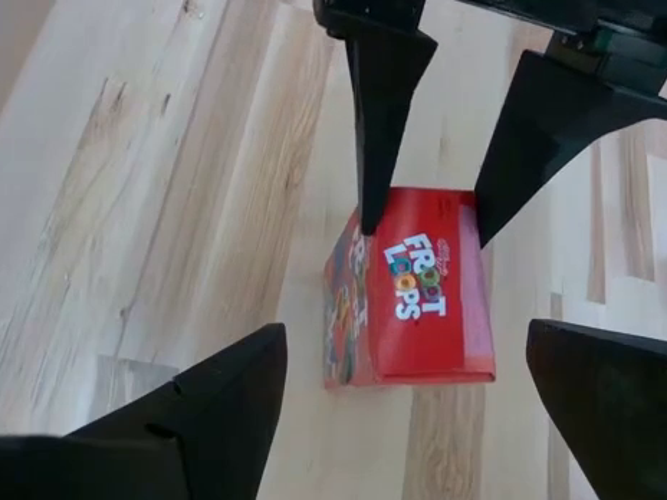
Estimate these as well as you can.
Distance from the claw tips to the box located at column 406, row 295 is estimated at 5.2 cm.
